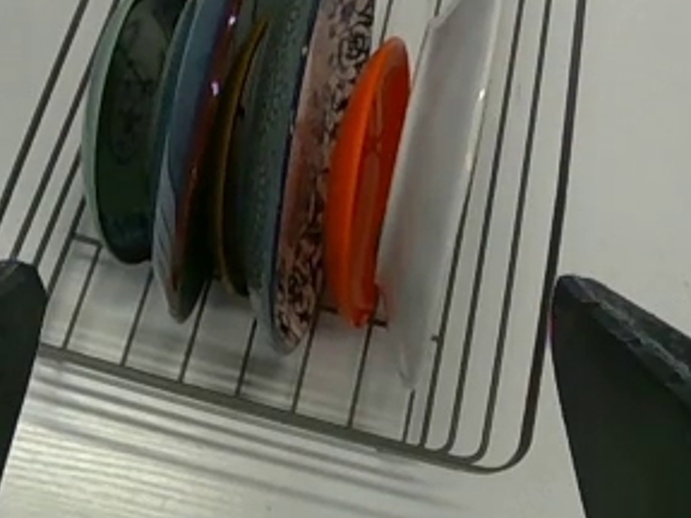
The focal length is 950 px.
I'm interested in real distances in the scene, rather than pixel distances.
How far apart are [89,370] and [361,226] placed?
170 millimetres

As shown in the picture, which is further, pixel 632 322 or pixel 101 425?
pixel 101 425

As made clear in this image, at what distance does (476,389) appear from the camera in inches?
21.30

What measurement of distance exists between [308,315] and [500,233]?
18.3 cm

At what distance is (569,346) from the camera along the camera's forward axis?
0.138 metres

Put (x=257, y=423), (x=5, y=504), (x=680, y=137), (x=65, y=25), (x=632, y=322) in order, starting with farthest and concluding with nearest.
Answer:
1. (x=680, y=137)
2. (x=65, y=25)
3. (x=257, y=423)
4. (x=5, y=504)
5. (x=632, y=322)

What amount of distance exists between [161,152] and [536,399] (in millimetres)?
284

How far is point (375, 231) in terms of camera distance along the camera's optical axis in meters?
0.452

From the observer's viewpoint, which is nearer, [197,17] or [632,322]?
[632,322]

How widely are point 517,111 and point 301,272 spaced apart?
25.8cm

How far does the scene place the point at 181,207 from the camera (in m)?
0.357

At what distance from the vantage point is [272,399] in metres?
0.511

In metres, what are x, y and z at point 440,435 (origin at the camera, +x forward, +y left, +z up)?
(0.528, -0.052, -0.096)

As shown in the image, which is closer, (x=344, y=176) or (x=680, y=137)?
(x=344, y=176)

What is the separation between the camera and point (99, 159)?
0.400 metres

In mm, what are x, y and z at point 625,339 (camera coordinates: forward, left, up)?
(113, -33, -9)

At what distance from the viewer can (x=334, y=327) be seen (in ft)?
1.743

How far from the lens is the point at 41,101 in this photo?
53.4cm

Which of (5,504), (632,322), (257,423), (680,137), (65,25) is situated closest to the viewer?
(632,322)

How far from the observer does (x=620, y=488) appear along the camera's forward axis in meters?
0.117

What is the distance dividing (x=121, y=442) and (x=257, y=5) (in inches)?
9.48

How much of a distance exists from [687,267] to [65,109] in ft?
1.291

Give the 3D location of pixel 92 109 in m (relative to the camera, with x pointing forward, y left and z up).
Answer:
(0.400, 0.109, 0.065)
